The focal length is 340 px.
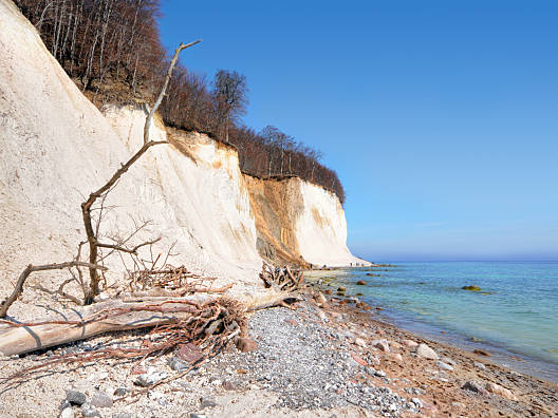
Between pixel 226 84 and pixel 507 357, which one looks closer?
pixel 507 357

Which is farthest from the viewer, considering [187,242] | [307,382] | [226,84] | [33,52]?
[226,84]

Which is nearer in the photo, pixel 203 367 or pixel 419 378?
pixel 203 367

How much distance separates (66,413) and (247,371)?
2048 mm

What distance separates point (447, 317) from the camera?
12.9m

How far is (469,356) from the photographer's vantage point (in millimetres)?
7927

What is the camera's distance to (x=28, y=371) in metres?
3.45

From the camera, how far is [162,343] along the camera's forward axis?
455 cm

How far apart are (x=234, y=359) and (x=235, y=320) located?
0.76 meters

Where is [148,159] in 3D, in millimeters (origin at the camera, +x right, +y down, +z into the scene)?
(-5975, -2248, 15391)

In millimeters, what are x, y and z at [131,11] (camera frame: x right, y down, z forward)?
(-8856, -11904, 20201)

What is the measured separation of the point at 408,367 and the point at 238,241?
57.2ft

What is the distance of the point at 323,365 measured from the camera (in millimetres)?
4835

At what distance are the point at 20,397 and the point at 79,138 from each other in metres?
10.4

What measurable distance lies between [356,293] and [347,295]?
879 millimetres

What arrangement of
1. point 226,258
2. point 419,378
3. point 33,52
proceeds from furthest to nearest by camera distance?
point 226,258, point 33,52, point 419,378

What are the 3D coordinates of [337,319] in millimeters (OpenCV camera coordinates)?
(1826, 3436, 10410)

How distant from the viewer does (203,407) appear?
3.33 m

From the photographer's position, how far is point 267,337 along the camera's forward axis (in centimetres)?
585

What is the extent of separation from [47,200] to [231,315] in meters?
6.29

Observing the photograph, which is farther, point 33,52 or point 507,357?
point 33,52

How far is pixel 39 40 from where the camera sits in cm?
1187

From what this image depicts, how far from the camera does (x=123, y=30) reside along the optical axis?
18.5 meters
